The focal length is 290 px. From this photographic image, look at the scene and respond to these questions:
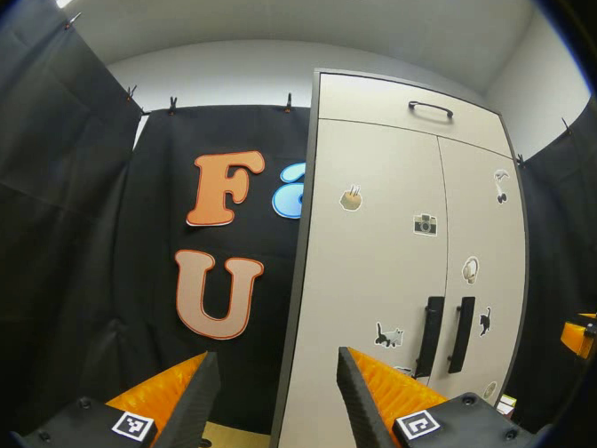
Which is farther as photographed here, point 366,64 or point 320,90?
point 366,64

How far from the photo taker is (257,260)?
97.8 centimetres

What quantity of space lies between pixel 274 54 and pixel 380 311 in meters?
1.93

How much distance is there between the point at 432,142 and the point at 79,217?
114.7 centimetres

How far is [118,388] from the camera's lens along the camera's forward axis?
2.975 feet

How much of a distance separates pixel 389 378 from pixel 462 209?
467 mm

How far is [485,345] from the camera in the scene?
42.7 centimetres

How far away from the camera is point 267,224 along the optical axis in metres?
1.00

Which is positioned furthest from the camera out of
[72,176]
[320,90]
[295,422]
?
[72,176]

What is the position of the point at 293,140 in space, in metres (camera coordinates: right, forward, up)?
(-0.015, 1.076, 0.373)

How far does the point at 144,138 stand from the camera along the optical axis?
1171 mm

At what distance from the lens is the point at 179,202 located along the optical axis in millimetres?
1082

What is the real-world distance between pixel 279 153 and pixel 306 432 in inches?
39.95

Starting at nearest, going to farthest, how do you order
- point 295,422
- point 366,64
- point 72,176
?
point 295,422 → point 72,176 → point 366,64

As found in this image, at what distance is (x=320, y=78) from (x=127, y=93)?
100.2cm

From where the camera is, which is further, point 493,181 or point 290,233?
point 290,233

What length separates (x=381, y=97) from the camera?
519 mm

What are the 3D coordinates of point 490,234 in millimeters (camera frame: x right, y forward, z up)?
(386, 470, -20)

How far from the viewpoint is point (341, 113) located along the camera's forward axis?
1.674ft

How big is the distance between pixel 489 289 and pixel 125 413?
0.59 m

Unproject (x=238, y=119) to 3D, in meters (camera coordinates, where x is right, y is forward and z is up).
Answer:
(-0.257, 1.156, 0.527)

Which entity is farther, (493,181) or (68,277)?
(68,277)

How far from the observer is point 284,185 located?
103.2cm
